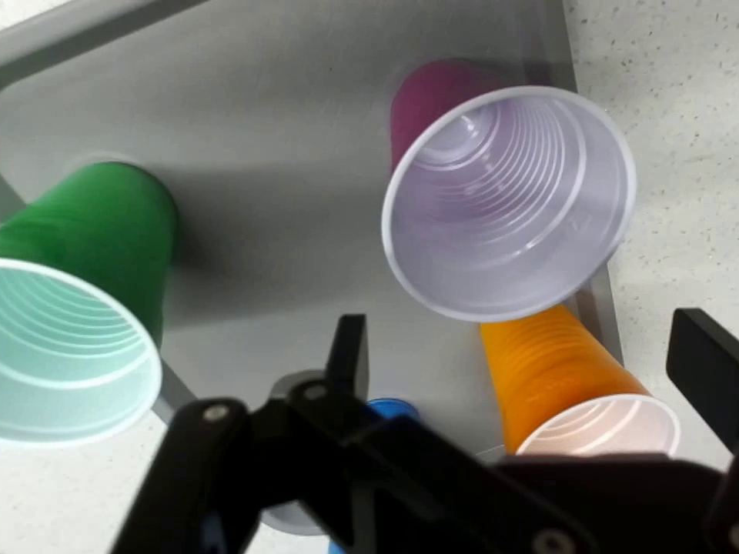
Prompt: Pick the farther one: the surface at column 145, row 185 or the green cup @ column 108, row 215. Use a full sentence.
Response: Between the surface at column 145, row 185 and the green cup @ column 108, row 215, the one lying at greater depth is the surface at column 145, row 185.

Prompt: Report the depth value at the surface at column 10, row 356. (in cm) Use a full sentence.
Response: The surface at column 10, row 356 is at a depth of 25 cm.

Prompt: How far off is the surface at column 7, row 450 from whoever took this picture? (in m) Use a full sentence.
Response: In camera coordinates, the surface at column 7, row 450 has a depth of 0.41 m.

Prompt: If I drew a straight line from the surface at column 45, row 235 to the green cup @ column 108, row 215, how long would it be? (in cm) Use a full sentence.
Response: The real-world distance between the surface at column 45, row 235 and the green cup @ column 108, row 215 is approximately 3 cm.

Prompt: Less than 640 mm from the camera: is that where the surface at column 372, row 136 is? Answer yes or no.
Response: yes

